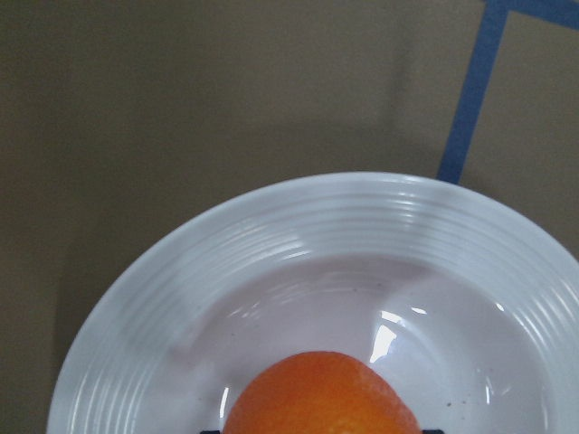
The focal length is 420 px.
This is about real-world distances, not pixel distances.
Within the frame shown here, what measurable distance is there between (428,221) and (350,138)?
4.8 cm

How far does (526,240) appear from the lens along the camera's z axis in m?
0.143

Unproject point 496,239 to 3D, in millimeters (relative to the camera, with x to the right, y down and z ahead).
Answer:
(70, 7, 143)

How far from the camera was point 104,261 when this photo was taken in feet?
0.553

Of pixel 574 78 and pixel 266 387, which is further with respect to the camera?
pixel 574 78

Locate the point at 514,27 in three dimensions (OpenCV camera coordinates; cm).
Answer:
(8.9, -7.6, 16.6)

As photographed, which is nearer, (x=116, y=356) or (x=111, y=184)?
(x=116, y=356)

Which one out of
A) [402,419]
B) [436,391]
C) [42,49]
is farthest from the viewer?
[436,391]

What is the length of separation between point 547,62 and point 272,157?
0.118 meters

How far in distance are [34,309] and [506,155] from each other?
203 millimetres

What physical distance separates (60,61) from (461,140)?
0.159 m

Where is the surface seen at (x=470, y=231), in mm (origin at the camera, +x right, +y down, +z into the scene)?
(61, 4, 142)

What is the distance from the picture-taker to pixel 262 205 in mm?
133

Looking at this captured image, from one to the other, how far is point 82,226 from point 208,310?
0.064 meters

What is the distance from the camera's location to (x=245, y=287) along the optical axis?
5.76 inches

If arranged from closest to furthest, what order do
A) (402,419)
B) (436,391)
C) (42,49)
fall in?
(402,419), (42,49), (436,391)

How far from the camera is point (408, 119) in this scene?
0.554ft

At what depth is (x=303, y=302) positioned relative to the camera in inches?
6.47

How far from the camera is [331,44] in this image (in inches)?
6.39

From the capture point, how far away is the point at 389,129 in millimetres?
169

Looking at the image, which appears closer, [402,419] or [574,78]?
[402,419]

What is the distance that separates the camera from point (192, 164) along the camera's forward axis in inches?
6.50
